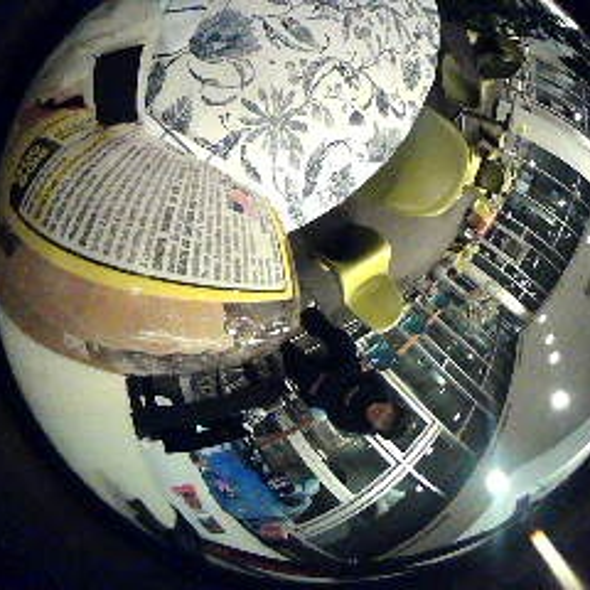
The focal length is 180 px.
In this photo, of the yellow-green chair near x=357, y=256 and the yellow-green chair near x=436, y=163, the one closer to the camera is the yellow-green chair near x=436, y=163.
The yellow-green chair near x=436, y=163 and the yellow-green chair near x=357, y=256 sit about 37in from each other.
